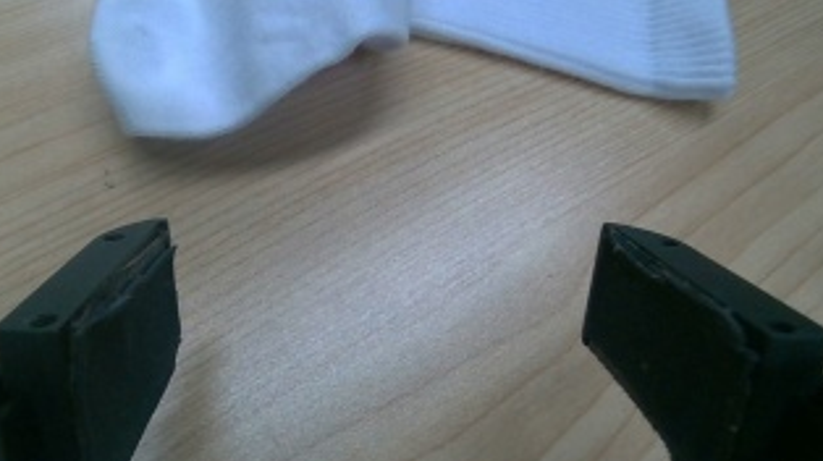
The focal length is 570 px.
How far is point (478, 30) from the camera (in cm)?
16.7
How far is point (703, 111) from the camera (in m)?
0.166
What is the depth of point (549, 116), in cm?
16.0
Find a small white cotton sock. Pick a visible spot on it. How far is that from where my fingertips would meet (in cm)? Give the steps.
Where the fingertips would meet: pixel (371, 245), depth ≈ 10.8 cm
Small white cotton sock: pixel (216, 27), depth ≈ 14.4 cm
Ahead = object depth − fingertip depth = 14.4 − 10.8 = 3.6 cm
Right of the fingertips ≈ -3.8 cm
Down from the fingertips ≈ -5.7 cm
Total distance = √(ahead² + right² + down²) = √(3.6² + (-3.8)² + (-5.7)²) = 7.7 cm
